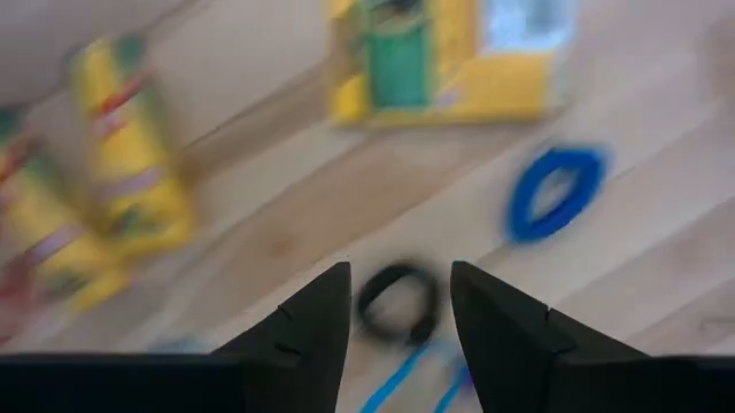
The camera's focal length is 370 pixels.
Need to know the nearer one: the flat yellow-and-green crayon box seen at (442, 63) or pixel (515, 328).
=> Pixel (515, 328).
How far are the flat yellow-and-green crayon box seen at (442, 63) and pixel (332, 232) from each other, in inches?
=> 3.9 in.
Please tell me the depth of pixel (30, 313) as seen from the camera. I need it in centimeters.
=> 19.4 cm.
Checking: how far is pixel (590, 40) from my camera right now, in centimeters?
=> 18.4 cm.
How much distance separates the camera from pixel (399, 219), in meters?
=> 0.196 m.
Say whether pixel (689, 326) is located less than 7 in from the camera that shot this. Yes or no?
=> No.
